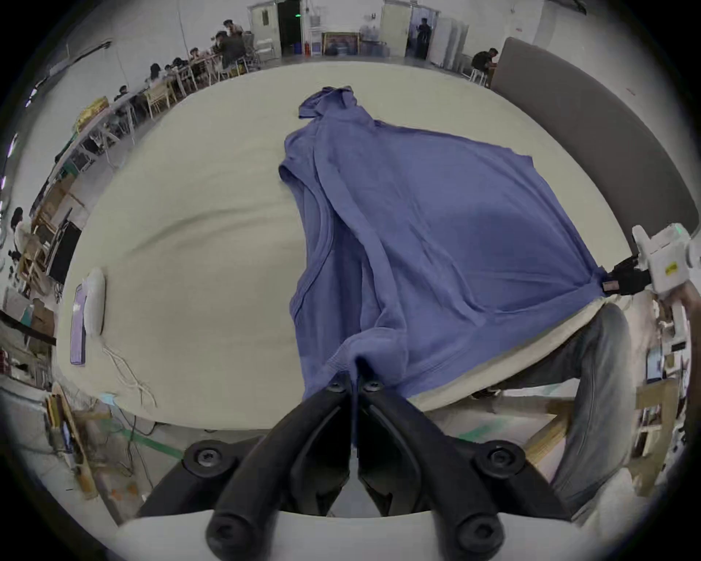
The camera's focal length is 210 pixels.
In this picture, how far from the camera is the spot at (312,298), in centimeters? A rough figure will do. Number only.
19
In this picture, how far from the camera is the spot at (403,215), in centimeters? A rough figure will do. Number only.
22
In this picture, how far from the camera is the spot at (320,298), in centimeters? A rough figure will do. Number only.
19
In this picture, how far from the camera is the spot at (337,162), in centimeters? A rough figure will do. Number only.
25
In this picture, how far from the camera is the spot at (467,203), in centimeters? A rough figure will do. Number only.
24
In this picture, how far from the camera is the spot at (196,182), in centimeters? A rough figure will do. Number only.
26
